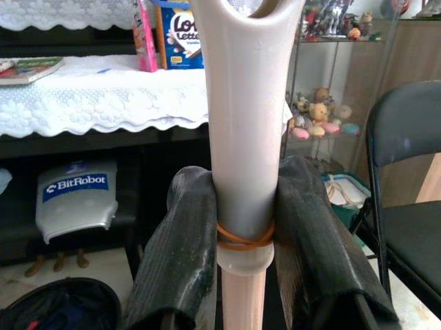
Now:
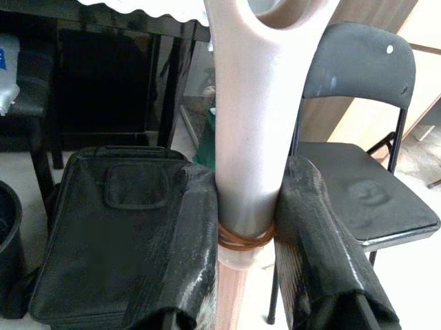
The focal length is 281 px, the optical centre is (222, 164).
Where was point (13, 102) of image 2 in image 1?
[114, 216]
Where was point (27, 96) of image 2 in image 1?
[124, 209]
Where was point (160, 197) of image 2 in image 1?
hidden
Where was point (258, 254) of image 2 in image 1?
on the gripper
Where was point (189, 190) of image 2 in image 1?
on the gripper
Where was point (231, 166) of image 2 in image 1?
moved
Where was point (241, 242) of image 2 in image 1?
moved
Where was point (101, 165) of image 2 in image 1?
hidden
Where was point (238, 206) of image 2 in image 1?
moved
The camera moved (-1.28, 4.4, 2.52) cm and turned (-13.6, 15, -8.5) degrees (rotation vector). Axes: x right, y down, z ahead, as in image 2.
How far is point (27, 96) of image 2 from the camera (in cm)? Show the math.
Same point in image 1: (124, 209)
Lens distortion: small
With the camera's turn undone = (124, 209) rotated by (13.6, -15, 8.5) degrees = (30, 120)
Shift in y = 120 - 96 = 24 px
Pixels from centre = 120 - 164 = -44 px
Depth = (focal length · move down - pixels from centre · move ahead) / shift = (281 · 4.4 - (-44) · 2.52) / 24 = (1236.4 - (-110.88)) / 24 = 1347.28 / 24 = 56.1 cm
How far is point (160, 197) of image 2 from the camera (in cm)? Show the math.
Same point in image 1: hidden, so can't triangulate
Estimated depth ≈ 77.4 cm
